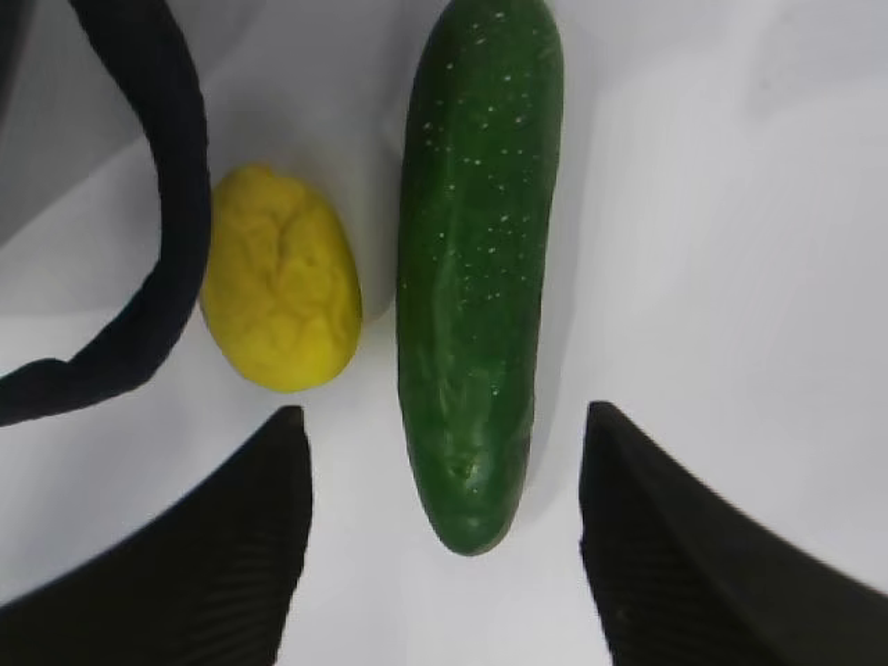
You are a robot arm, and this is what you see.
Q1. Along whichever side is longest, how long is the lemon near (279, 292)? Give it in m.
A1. Estimated 0.074 metres.

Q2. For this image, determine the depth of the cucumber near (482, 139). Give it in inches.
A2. Roughly 8.1 inches from the viewpoint.

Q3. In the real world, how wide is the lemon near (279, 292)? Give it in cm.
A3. 5.1 centimetres, roughly.

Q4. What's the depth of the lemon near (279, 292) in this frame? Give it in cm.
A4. Roughly 23.2 centimetres.

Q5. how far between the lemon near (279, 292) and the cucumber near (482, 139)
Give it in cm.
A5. Estimated: 8.6 centimetres.

